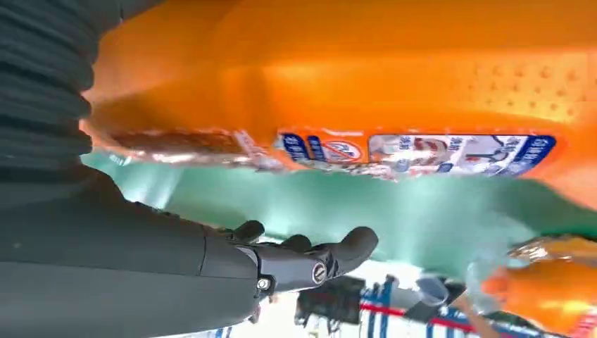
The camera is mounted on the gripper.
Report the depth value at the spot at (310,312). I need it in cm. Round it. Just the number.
202
